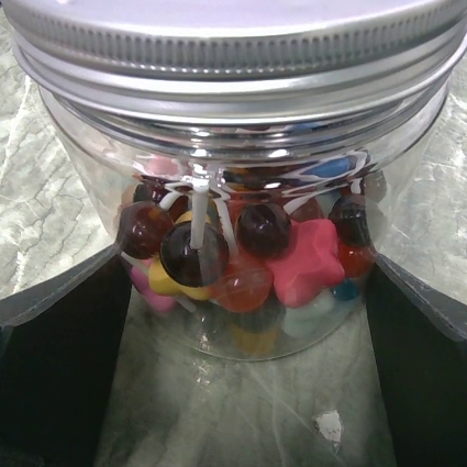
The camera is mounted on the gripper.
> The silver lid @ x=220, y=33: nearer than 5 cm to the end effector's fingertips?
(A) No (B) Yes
A
